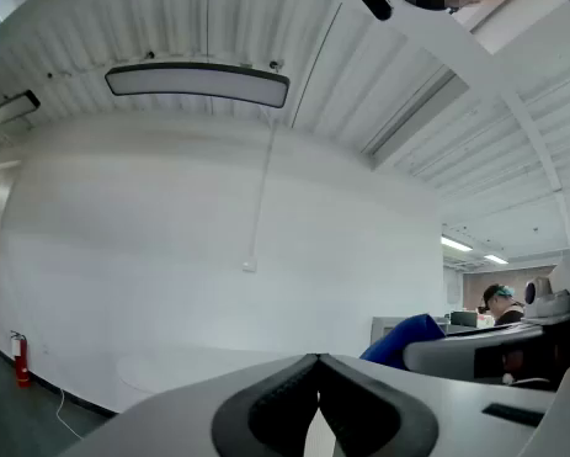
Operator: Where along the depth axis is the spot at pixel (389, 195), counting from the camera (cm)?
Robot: 160.5 cm
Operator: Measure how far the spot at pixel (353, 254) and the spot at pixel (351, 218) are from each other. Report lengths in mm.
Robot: 298 mm
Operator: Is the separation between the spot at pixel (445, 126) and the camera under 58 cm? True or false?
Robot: False
